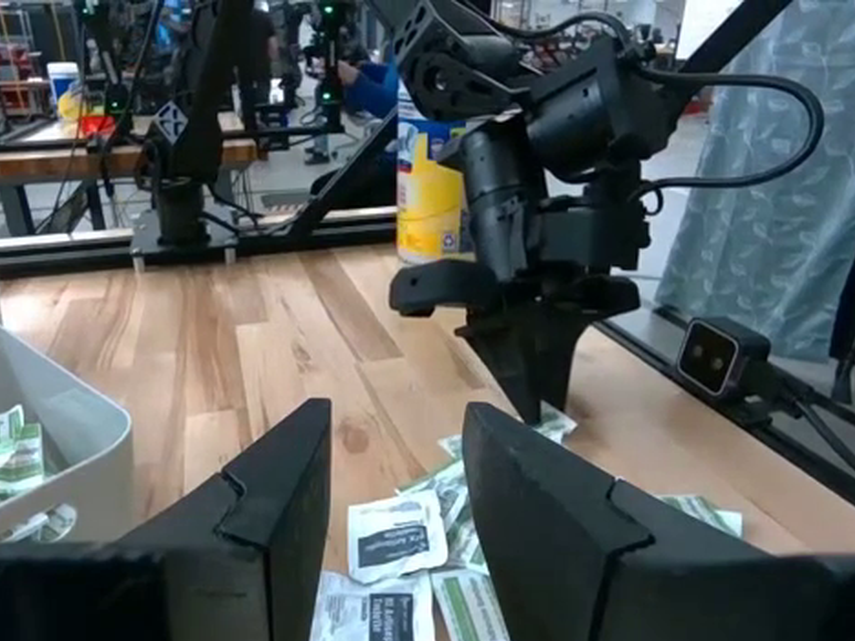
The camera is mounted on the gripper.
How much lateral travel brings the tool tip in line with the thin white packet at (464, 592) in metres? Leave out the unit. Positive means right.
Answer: 0.039
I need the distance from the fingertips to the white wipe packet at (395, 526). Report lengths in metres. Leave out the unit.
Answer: 0.206
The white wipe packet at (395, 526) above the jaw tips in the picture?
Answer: no
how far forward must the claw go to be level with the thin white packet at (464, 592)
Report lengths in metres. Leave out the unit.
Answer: 0.112
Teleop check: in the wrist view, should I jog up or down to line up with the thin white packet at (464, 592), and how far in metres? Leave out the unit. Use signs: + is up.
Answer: -0.141
